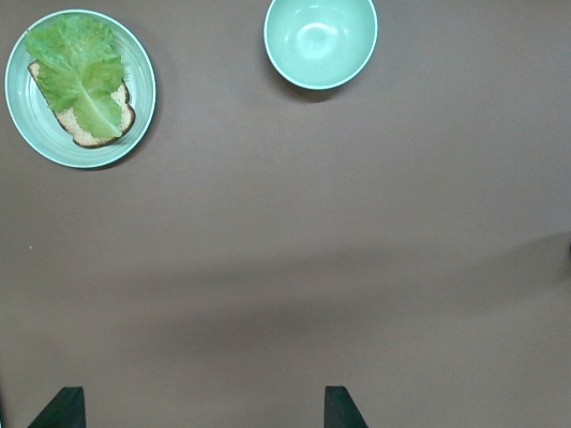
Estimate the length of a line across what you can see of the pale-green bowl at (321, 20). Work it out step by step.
Physical size ~ 13.5 cm
Edge pixels: (264, 34), (376, 34)
Size in pixels = 376 - 264 = 112 px
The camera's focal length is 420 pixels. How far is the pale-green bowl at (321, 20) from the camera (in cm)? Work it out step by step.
Depth = focal length * physical size / size in pixels = 420 * 13.5 / 112 = 50.6 cm
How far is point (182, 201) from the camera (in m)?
0.58
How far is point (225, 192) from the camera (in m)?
0.58
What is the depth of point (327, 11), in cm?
51.9
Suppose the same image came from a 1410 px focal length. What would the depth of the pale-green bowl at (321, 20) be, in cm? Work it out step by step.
Depth = focal length * physical size / size in pixels = 1410 * 13.5 / 112 = 170.0 cm
